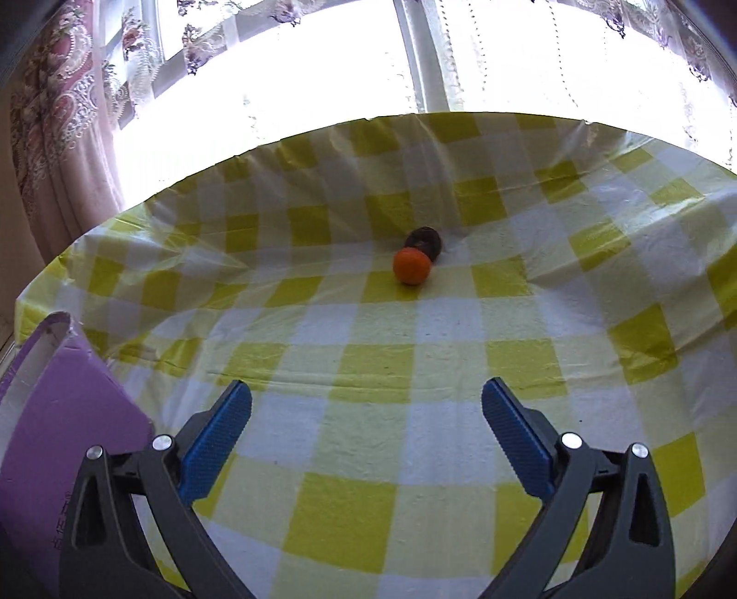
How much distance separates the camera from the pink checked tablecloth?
I can't tell, because I don't see any pink checked tablecloth.
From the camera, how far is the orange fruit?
26.9cm
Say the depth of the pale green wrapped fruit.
There isn't a pale green wrapped fruit in this view.
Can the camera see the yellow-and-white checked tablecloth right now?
yes
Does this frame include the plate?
no
